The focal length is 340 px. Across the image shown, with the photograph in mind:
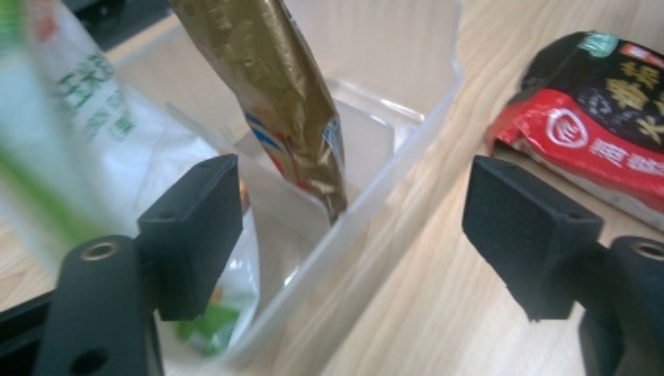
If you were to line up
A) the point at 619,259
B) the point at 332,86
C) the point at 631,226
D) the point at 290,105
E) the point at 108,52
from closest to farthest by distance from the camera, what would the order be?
the point at 619,259 < the point at 290,105 < the point at 631,226 < the point at 332,86 < the point at 108,52

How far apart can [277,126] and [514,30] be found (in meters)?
0.30

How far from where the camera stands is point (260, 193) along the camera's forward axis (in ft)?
0.73

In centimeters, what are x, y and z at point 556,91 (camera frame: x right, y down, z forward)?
(14.7, -6.3, 22.0)

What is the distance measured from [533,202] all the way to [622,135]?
0.643ft

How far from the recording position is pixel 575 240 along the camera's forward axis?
0.07 metres

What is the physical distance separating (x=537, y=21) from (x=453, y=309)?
307 millimetres

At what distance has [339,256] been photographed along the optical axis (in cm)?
19.5

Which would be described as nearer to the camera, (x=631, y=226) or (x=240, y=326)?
(x=240, y=326)

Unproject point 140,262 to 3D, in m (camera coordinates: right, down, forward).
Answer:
(-0.040, 0.015, 0.070)

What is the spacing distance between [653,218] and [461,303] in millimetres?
119

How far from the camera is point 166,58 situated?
193 mm

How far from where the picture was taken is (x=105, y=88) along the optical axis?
0.406ft

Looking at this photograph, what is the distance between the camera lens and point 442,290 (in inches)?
7.45

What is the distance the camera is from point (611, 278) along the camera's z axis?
0.210ft

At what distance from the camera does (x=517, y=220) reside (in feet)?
0.27

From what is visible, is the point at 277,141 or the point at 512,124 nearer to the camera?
the point at 277,141
